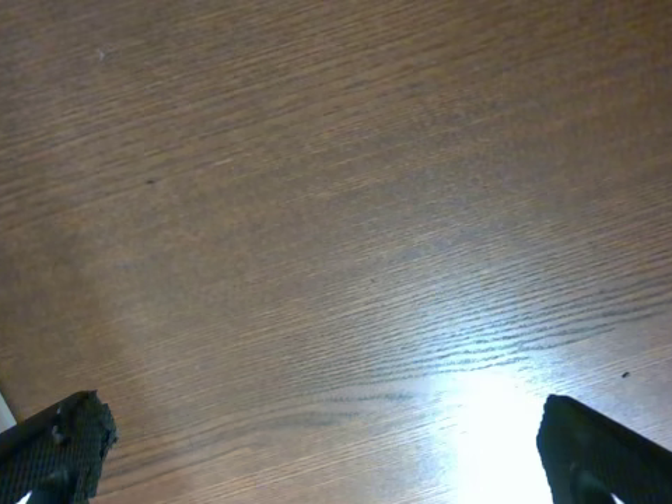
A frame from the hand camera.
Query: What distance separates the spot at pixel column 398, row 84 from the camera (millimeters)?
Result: 242 millimeters
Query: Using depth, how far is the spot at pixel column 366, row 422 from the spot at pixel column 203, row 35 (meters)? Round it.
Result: 0.24 meters
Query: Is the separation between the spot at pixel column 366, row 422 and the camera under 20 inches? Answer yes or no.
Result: yes
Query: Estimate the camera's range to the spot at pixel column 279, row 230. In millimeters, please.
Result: 252 millimeters
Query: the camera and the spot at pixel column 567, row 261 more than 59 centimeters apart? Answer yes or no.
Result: no
